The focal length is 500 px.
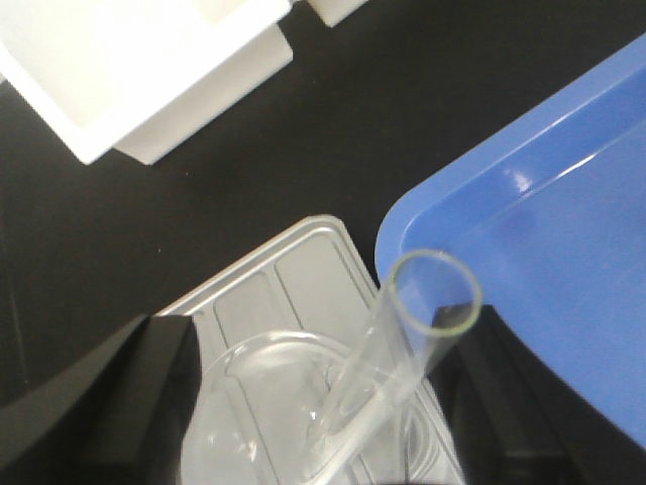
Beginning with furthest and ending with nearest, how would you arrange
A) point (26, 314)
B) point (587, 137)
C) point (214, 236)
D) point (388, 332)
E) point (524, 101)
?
point (26, 314) → point (214, 236) → point (524, 101) → point (587, 137) → point (388, 332)

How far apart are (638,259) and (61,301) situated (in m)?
0.35

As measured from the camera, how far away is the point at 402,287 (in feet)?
0.65

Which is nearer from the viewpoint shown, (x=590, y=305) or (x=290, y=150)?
(x=590, y=305)

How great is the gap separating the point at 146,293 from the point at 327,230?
12.9cm

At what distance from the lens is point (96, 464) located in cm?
7.0

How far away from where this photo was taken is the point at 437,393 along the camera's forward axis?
0.338 feet

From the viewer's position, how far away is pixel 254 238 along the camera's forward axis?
12.25 inches

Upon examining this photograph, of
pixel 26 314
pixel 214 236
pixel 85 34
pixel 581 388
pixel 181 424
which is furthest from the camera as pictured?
pixel 85 34

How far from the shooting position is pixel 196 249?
1.065 feet

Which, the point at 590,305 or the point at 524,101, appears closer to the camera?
the point at 590,305

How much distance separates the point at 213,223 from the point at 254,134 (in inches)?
2.65

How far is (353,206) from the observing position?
0.954 feet

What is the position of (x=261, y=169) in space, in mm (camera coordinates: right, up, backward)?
(-32, 35, -328)

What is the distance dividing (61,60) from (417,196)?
0.864 ft

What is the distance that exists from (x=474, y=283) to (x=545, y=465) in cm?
12.5

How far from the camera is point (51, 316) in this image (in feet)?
1.15

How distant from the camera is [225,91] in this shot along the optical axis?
0.34 meters

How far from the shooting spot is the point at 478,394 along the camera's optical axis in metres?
0.08

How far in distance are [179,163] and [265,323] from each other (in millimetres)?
143

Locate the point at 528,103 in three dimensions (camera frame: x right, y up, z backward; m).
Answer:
(0.118, 0.064, -0.271)

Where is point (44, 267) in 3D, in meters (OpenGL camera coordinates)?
(-0.196, -0.033, -0.372)

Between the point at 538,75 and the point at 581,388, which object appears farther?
the point at 538,75
